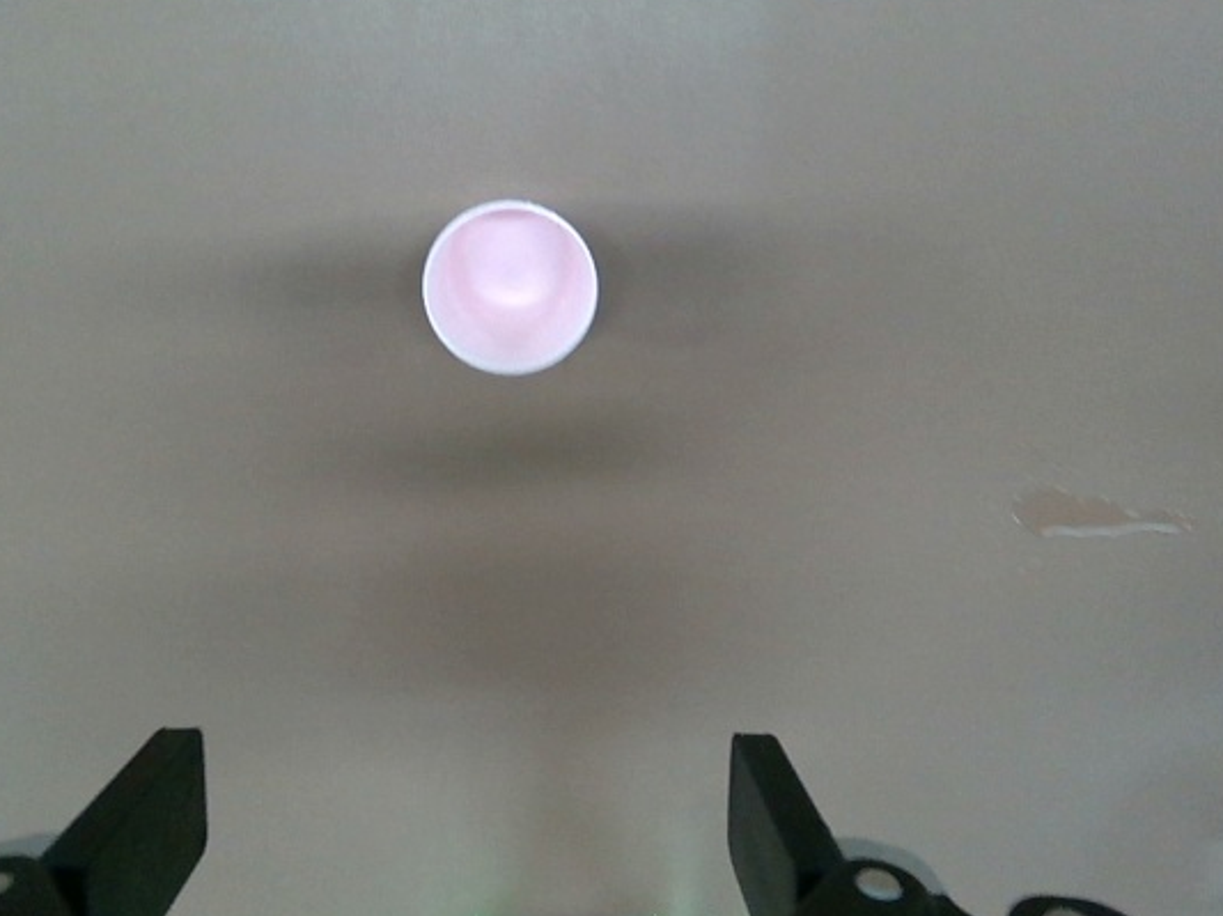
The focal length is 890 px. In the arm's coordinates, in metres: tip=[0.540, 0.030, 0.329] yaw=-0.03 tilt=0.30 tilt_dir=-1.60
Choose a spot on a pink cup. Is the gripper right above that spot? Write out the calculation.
Pink cup: pixel (508, 269)
Going straight down, the gripper lands at: (505, 323)
Gap right in the image: about 0.001 m
Gap up in the image: about 0.023 m
Image right, in the arm's axes = (cos(yaw), sin(yaw)) = (cos(-0.03), sin(-0.03)) = (1.000, -0.030)
Image up, in the arm's axes = (-sin(yaw), cos(yaw)) = (0.030, 1.000)
Move = gap right * image right + gap up * image up = 0.001 * (1.000, -0.030) + 0.023 * (0.030, 1.000) = (0.002, 0.023) m
Target = tip + move = (0.540, 0.030) + (0.002, 0.023) = (0.542, 0.053) m
Length of the move = sqrt(0.002^2 + 0.023^2) = 0.023 m
Lined up (within 0.02 m)? 0.023 >= 0.02, so no
